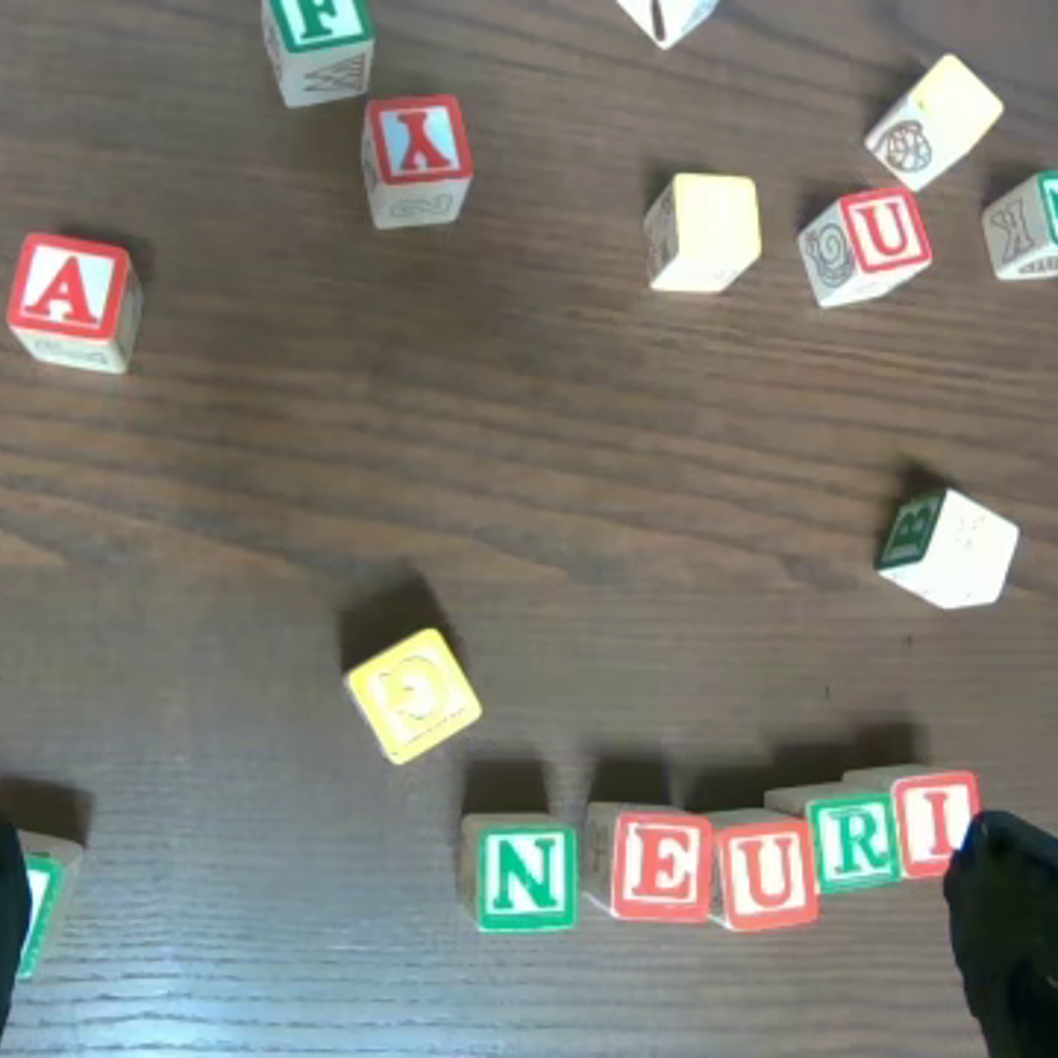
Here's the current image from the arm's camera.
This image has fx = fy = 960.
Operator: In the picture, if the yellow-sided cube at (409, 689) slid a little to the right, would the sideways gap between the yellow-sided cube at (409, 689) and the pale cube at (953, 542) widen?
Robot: no
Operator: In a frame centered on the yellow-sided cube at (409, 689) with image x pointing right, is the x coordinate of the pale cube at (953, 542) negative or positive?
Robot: positive
